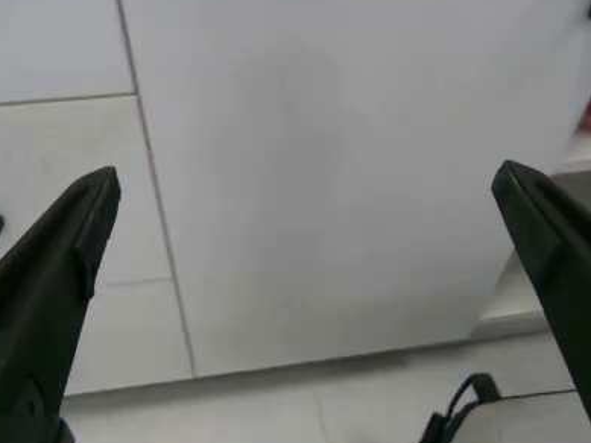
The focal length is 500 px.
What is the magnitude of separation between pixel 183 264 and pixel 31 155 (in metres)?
0.172

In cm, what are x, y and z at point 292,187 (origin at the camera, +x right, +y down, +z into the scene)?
(-0.3, -2.9, 43.9)

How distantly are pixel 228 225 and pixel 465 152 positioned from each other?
0.226 m

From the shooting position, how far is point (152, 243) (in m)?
0.456

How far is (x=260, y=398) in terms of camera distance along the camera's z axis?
2.382 feet

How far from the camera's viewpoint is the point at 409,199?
1.574ft

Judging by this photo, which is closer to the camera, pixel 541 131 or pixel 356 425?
pixel 541 131

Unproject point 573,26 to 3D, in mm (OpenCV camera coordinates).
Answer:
(213, -150, 384)

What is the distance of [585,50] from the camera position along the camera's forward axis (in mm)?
404

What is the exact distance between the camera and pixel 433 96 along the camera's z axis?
402mm

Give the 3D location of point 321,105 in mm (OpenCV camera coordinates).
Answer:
(20, -90, 386)

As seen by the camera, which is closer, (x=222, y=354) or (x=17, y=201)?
(x=17, y=201)

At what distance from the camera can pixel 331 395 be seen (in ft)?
2.418

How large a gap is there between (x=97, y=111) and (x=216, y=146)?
3.64 inches

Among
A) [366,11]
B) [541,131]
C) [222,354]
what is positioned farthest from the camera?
[222,354]

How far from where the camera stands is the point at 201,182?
16.44 inches

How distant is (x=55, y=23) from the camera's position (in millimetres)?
309

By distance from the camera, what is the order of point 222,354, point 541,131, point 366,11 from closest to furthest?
point 366,11, point 541,131, point 222,354

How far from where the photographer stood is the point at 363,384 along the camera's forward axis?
75.1cm

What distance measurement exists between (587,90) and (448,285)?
0.863ft

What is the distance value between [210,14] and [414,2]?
14.0 centimetres

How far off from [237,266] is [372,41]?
252mm

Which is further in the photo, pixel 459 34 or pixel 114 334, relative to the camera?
pixel 114 334
